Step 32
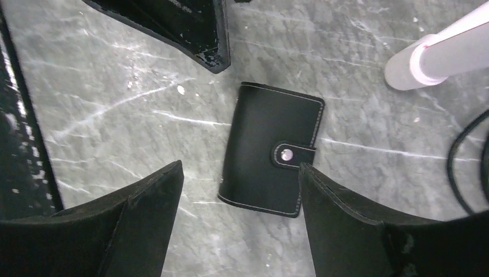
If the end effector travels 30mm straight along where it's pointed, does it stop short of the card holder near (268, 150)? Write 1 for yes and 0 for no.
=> 1
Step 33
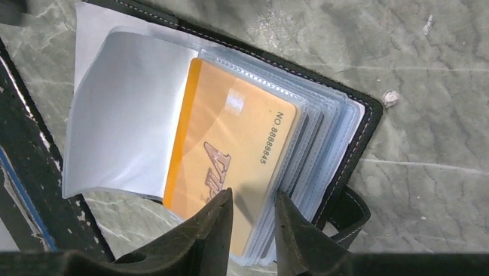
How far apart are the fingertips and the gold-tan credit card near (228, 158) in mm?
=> 21mm
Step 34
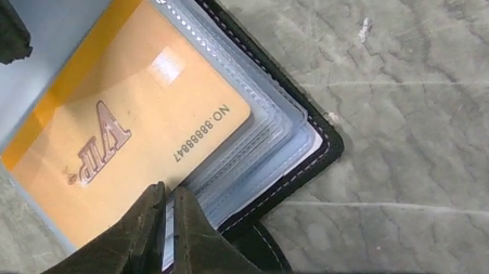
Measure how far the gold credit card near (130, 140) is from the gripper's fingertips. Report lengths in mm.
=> 21mm
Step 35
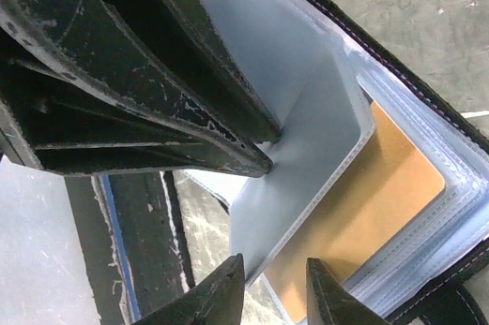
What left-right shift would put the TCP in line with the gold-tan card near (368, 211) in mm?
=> right: 32mm
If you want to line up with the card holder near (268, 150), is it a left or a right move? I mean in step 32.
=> right
